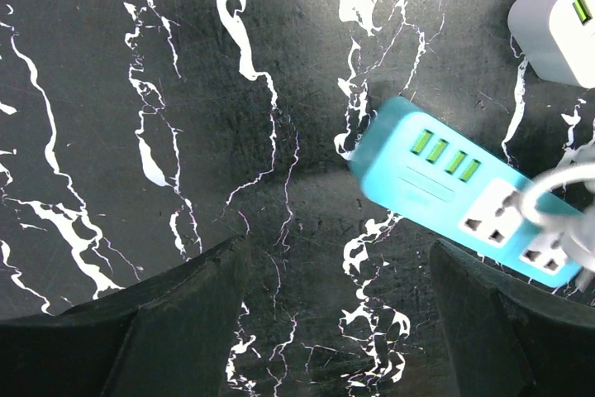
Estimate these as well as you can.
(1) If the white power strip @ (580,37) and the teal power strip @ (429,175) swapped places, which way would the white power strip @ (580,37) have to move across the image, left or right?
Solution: left
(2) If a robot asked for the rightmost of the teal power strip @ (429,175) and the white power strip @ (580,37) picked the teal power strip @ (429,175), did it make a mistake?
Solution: yes
